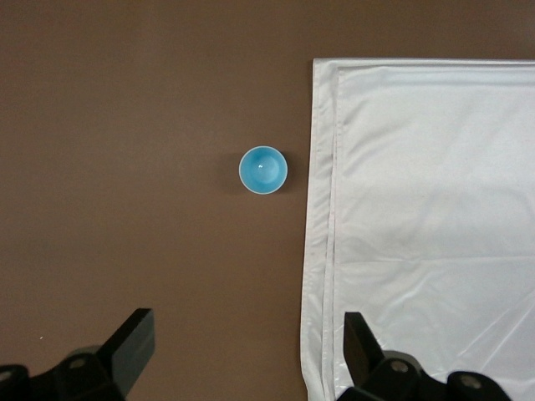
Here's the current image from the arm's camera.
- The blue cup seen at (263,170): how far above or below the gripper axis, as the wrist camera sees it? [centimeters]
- Up by 8.7 centimeters.
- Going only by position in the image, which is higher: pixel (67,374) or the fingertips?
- The fingertips.
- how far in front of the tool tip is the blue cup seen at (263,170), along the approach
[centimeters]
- 44.1 centimeters.
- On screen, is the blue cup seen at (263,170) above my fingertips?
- Yes.
